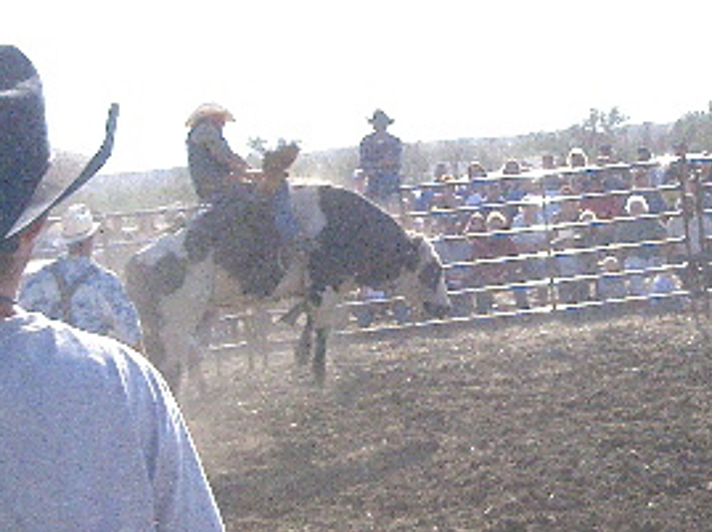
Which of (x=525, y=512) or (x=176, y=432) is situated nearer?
(x=176, y=432)

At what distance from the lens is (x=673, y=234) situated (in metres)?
15.4

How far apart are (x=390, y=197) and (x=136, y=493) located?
1458cm

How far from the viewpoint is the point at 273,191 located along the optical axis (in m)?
12.1

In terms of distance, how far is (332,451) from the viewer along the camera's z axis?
1012cm

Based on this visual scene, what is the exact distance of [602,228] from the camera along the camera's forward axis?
15.8m

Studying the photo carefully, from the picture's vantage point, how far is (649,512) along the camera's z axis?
24.2 ft

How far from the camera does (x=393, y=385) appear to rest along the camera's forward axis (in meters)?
12.1

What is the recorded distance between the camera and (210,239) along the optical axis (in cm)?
1205

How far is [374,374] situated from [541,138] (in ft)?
141

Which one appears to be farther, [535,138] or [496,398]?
[535,138]

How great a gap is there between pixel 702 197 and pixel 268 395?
4962mm

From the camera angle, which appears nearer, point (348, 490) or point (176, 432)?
point (176, 432)

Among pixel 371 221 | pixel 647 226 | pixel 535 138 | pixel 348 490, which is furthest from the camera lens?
pixel 535 138

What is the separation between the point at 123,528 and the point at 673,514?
566 cm

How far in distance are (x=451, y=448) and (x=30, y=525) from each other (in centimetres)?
766

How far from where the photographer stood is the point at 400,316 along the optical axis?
52.7 ft

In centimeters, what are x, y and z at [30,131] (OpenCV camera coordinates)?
(-44, -19, 204)

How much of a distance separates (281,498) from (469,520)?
64.0 inches

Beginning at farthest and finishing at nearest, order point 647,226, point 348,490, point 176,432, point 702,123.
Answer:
point 702,123, point 647,226, point 348,490, point 176,432

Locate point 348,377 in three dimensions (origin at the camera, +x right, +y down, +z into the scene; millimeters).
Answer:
(-61, 972, 13004)

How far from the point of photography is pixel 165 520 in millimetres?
2101

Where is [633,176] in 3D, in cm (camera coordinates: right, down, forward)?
(309, -100, 1606)
